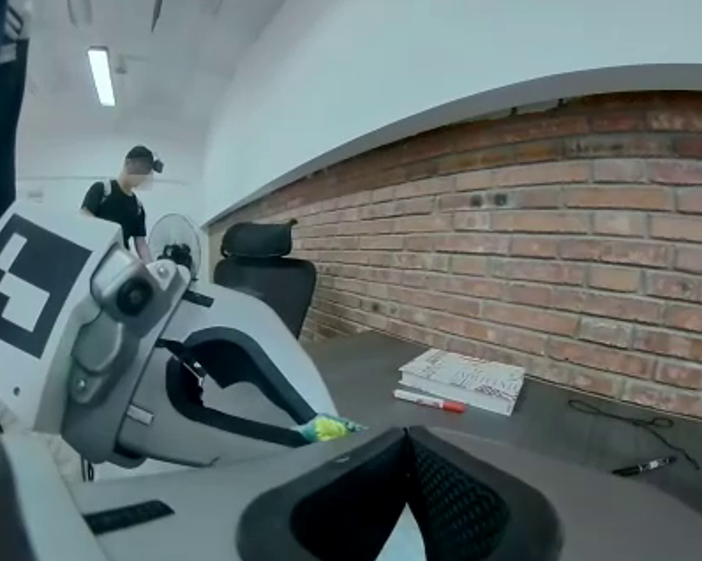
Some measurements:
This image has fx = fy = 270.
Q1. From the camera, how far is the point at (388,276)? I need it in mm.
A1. 931 mm

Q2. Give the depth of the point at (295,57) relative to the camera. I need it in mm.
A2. 1257 mm

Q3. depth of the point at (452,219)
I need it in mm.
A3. 710 mm

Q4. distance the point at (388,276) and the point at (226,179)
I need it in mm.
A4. 2034 mm

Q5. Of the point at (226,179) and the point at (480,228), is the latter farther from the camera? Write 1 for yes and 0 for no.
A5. 0

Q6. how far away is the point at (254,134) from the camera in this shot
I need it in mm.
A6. 1706 mm

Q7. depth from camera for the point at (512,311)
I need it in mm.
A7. 573 mm

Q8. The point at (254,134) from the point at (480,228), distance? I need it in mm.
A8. 1685 mm

